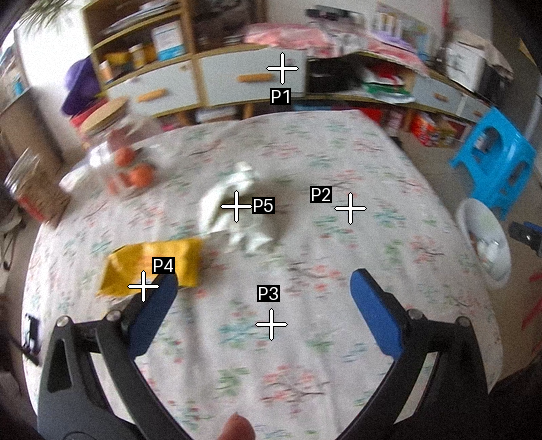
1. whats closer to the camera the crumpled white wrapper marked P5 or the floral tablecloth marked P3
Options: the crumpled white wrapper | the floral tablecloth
the floral tablecloth
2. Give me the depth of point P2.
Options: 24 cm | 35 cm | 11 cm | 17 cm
24 cm
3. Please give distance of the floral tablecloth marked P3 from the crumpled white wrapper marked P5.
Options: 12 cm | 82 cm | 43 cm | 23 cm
12 cm
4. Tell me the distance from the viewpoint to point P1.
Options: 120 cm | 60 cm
60 cm
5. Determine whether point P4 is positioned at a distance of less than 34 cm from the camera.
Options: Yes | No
Yes
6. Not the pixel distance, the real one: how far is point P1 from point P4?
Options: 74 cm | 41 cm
74 cm
